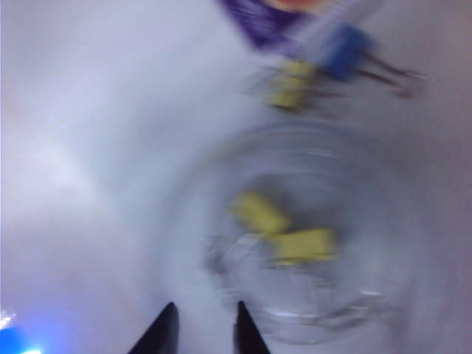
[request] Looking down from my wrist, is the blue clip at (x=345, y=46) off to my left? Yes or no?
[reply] No.
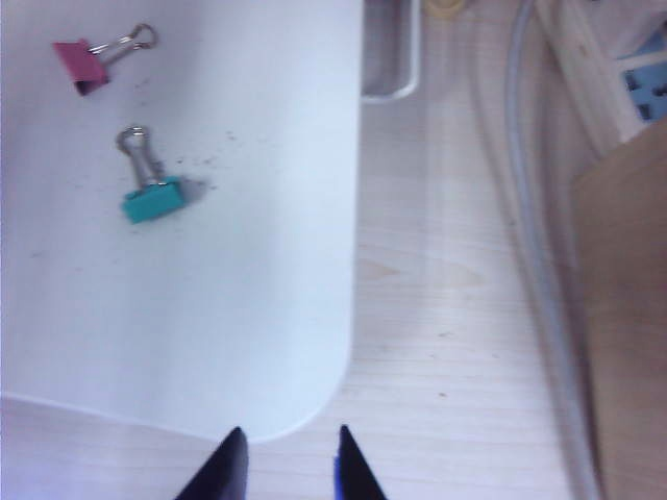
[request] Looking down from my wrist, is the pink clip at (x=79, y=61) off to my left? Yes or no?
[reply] Yes.
